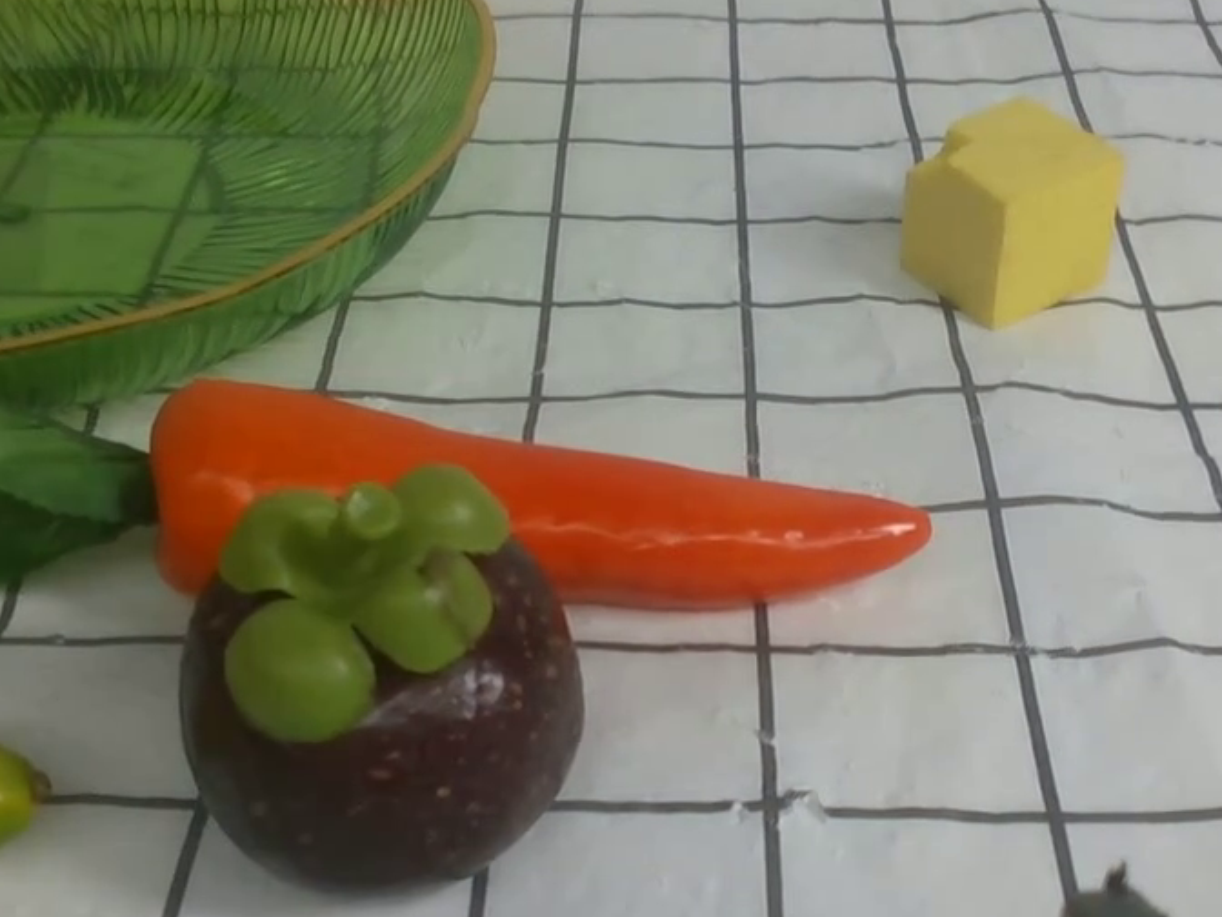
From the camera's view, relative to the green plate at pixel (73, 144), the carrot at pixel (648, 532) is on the right.
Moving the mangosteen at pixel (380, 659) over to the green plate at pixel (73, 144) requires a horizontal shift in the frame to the left.
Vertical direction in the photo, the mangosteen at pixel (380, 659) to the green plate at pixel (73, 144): up.
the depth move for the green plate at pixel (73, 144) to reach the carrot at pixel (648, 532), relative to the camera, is closer
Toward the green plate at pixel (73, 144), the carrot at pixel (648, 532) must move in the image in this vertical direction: up.
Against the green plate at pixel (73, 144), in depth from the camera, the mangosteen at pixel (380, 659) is closer.
